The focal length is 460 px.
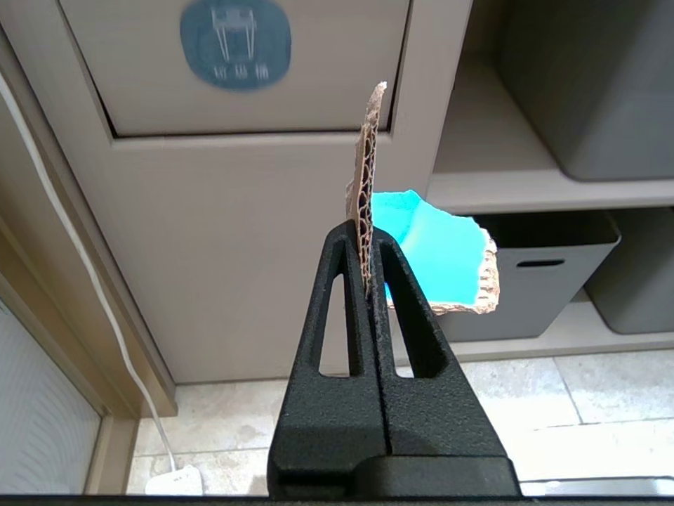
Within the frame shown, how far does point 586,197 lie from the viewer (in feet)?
2.090

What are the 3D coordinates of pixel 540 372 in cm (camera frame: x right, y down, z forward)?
(41.2, 24.3, 94.6)

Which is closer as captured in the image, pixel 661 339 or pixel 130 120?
pixel 130 120

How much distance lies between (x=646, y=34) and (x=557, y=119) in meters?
0.173

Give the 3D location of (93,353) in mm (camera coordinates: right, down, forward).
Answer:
(-368, 150, 676)

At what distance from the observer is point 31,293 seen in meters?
0.530

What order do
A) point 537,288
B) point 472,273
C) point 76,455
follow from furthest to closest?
point 537,288 > point 76,455 > point 472,273

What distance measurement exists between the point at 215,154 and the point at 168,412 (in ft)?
1.911

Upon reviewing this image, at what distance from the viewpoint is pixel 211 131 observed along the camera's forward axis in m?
0.494

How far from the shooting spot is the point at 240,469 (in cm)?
80.3

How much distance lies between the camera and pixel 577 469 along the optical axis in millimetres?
817

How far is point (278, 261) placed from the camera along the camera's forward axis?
639mm

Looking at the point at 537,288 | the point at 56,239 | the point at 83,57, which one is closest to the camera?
the point at 83,57

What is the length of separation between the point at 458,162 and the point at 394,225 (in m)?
0.560

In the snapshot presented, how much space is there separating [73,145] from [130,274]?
0.707ft

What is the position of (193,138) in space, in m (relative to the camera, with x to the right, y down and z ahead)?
(-0.153, -0.122, 0.486)

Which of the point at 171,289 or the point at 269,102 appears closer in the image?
the point at 269,102

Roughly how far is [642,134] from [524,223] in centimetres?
34.3

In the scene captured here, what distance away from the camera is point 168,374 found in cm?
84.9

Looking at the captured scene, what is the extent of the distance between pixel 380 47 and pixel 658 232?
25.71 inches

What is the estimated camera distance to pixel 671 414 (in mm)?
897

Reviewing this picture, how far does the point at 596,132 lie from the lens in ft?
1.940
